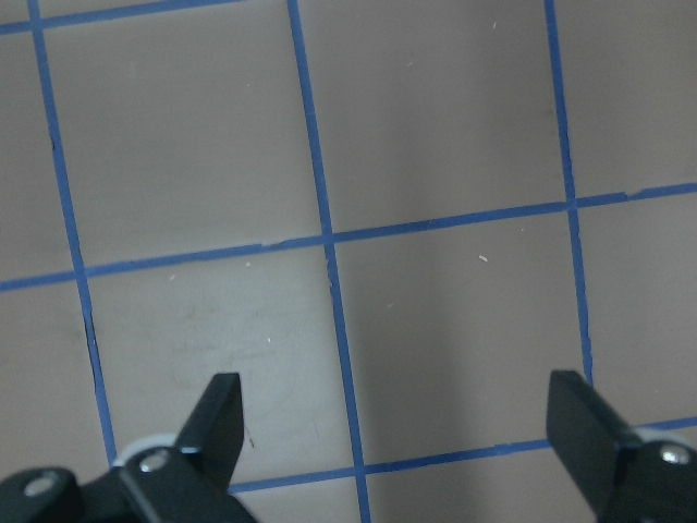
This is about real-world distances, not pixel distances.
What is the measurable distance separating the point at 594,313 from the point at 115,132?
49.1cm

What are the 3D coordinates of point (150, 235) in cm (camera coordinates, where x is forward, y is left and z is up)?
(48.2, 19.5, 2.3)

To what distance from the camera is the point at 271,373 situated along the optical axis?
1.624 feet

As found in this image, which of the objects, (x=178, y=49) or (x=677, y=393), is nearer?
(x=178, y=49)

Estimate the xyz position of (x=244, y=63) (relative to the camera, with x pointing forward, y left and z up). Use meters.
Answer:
(0.474, 0.105, 0.183)

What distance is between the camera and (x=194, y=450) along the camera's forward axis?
0.11 metres

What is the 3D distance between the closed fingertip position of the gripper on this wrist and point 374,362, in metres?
0.34

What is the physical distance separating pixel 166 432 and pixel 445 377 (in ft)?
0.91

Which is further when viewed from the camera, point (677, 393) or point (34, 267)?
point (677, 393)

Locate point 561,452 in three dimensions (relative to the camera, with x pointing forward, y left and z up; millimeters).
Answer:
(135, -54, -51)

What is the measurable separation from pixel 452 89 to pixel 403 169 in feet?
0.29

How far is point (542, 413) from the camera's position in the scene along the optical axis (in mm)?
507

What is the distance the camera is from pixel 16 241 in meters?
0.48

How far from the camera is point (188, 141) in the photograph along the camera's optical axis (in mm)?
477

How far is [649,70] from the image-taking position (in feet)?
1.60

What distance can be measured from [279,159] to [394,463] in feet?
1.04

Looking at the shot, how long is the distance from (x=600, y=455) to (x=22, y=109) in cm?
54.2

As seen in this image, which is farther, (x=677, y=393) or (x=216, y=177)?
(x=677, y=393)

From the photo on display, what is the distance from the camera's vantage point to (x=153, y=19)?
1.537 feet

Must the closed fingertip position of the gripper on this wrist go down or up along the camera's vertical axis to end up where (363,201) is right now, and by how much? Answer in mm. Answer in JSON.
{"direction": "up", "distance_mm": 95}

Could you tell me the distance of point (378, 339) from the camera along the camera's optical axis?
496 millimetres

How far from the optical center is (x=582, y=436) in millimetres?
121

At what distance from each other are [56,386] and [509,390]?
0.44 m

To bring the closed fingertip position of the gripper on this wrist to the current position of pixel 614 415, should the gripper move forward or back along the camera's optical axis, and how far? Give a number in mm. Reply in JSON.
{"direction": "back", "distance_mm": 42}

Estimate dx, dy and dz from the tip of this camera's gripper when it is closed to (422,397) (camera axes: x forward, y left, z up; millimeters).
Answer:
(342, -52, -96)
